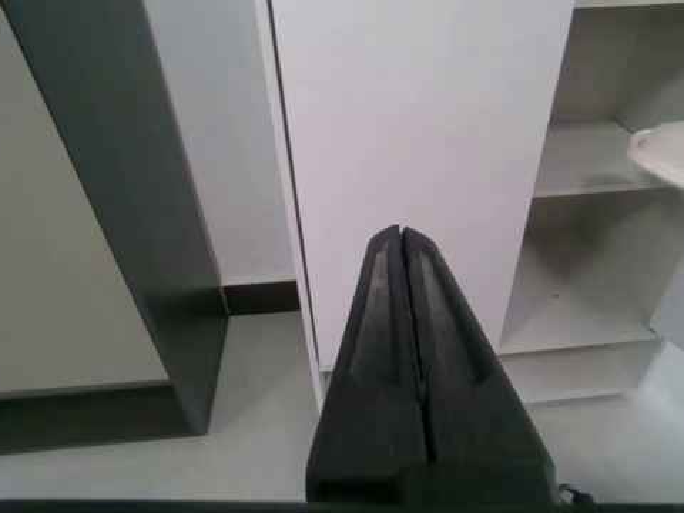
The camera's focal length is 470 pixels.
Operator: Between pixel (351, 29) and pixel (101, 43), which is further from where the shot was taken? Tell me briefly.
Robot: Pixel (101, 43) is more distant.
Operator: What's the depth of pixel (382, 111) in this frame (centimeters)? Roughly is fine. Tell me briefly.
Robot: Its depth is about 51 cm.
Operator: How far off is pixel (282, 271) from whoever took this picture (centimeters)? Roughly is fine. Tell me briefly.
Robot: Somewhere near 105 cm.
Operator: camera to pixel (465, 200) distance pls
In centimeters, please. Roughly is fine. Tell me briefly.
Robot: Its depth is about 58 cm.
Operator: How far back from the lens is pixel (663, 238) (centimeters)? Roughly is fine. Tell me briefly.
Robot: It's 71 cm away.
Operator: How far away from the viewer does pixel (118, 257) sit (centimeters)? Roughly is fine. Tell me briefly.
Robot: Looks like 62 cm.
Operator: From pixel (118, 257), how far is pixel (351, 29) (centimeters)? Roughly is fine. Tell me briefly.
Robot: Roughly 40 cm in a straight line.
